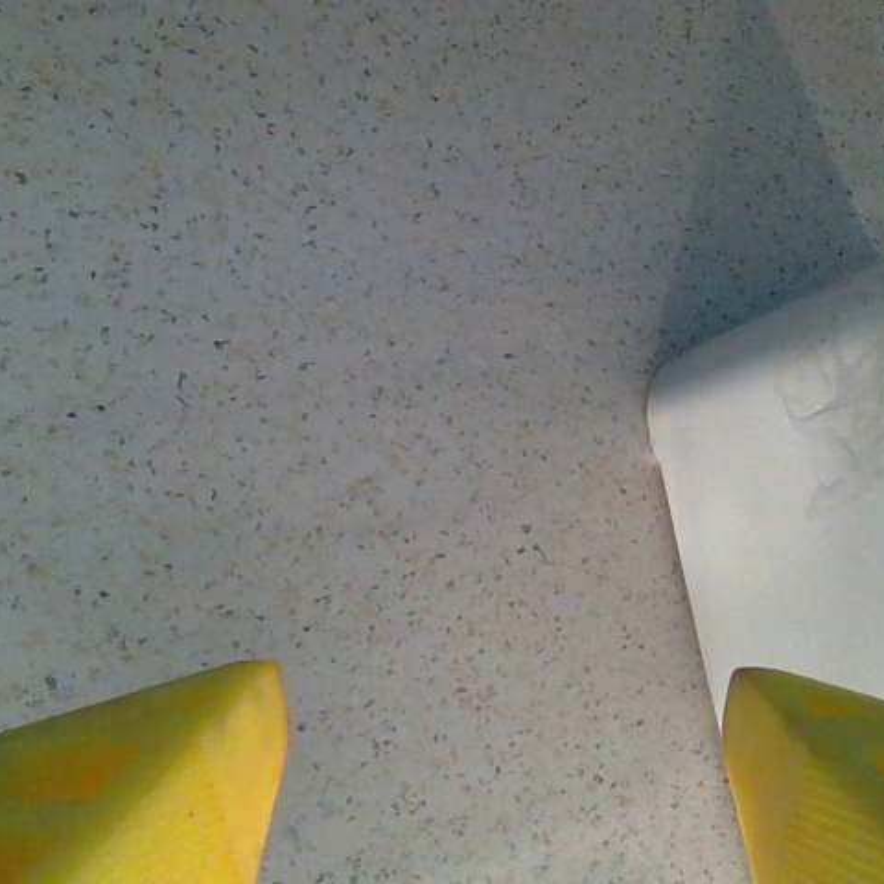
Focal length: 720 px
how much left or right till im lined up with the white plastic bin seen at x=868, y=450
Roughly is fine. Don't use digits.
right: ten centimetres
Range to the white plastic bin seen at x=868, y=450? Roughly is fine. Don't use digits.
twenty centimetres
